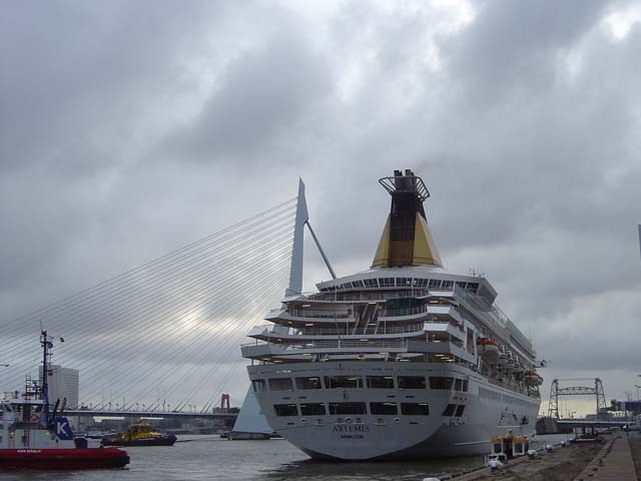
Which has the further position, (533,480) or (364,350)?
(364,350)

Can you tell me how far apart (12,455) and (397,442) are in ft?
67.0

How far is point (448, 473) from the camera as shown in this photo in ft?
112

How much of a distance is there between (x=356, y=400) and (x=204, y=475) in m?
8.70

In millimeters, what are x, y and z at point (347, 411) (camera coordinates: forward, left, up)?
(40844, -1349, -8678)

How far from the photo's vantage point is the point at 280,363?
44125 millimetres

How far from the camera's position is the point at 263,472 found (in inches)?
1655

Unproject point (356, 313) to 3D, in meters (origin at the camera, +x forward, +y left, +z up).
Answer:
(48.38, -2.14, -4.37)

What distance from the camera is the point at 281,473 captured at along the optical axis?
4019 cm

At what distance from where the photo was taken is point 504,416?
57938 mm

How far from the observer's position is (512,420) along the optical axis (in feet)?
205

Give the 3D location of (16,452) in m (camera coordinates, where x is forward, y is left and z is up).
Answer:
(42.84, 16.20, -11.29)

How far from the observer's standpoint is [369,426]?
40625mm

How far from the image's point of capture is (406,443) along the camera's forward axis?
4053 centimetres

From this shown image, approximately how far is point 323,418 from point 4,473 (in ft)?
54.3

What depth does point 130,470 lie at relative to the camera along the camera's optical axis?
4569 centimetres

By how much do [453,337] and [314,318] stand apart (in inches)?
326

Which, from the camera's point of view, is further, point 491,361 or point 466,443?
point 491,361

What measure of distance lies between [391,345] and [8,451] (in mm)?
21196

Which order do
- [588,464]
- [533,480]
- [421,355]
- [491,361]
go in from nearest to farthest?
[533,480], [588,464], [421,355], [491,361]

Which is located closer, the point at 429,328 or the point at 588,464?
the point at 588,464

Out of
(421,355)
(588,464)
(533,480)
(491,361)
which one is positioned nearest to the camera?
(533,480)

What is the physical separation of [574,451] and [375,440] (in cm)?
1504
